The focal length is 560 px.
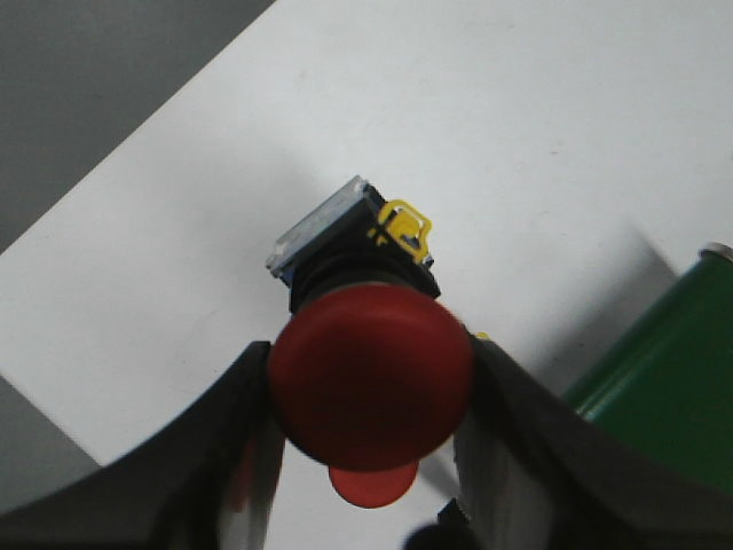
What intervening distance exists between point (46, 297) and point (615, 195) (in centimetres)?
30.8

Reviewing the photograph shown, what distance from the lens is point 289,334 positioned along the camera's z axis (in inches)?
4.12

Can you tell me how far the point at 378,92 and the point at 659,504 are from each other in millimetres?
262

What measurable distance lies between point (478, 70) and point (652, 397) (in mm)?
181

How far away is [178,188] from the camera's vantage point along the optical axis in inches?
11.45

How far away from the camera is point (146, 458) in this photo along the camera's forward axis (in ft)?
0.24

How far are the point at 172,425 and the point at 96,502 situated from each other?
0.071 ft

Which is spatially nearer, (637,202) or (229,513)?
(229,513)

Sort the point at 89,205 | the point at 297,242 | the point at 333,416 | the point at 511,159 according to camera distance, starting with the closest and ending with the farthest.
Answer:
the point at 333,416
the point at 297,242
the point at 89,205
the point at 511,159

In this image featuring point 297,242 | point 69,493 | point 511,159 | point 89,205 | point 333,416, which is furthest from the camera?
point 511,159

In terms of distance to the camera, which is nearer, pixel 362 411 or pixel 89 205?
pixel 362 411

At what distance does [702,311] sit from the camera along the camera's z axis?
25.1 centimetres

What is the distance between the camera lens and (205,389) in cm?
30.2

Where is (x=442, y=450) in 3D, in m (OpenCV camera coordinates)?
(0.042, 0.113, 0.317)

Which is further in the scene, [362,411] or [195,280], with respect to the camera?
[195,280]

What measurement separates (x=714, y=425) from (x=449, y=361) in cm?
21.5

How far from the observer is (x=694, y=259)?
12.78 inches

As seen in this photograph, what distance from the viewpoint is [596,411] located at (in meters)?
0.25

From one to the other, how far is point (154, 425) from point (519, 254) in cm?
21.8

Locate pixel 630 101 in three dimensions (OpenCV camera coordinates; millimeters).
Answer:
(144, -81, 311)

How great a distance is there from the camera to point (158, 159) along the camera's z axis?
288 mm

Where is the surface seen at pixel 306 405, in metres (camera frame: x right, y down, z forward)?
(-0.011, 0.029, 0.104)

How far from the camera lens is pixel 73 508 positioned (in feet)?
0.20
